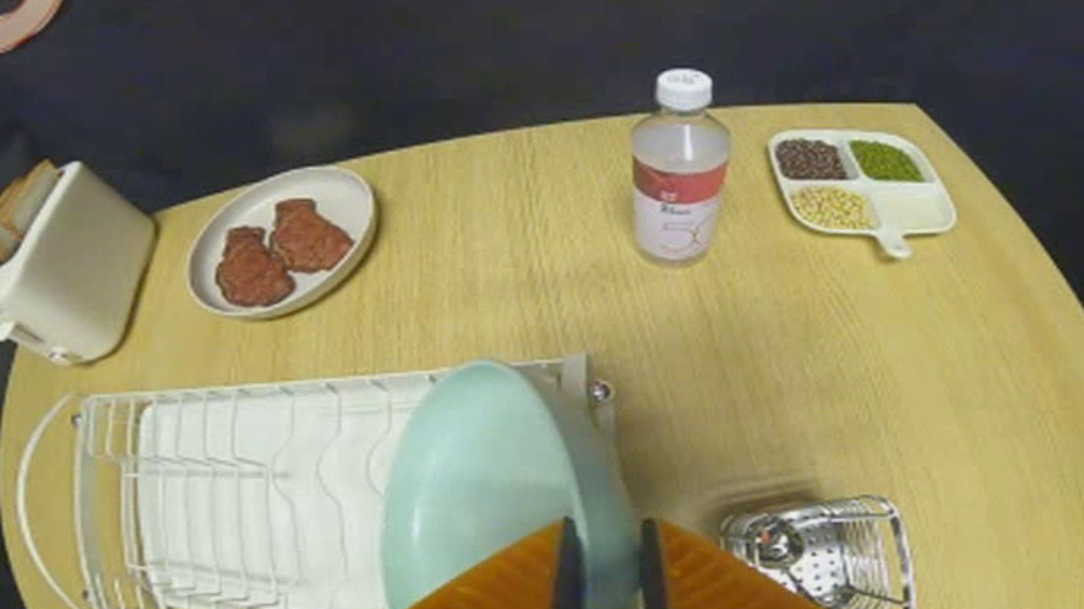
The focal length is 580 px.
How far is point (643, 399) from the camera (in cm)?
38.5
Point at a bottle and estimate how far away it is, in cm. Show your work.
Location: (684, 145)
Edge pixels: (632, 166), (726, 166)
Size in pixels = 726 - 632 = 94 px
True size ~ 5.5 cm
Depth = focal length * true size / size in pixels = 580 * 5.5 / 94 = 33.9 cm
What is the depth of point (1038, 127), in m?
0.508
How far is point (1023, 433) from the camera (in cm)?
34.6
